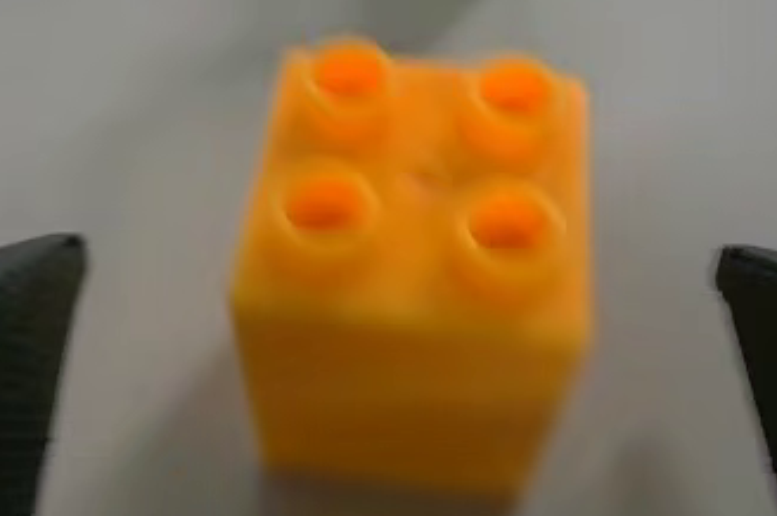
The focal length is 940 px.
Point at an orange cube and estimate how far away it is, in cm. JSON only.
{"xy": [411, 299], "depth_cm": 8.5}
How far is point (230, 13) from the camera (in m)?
0.167
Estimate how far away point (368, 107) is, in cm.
9.4
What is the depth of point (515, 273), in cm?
8.3
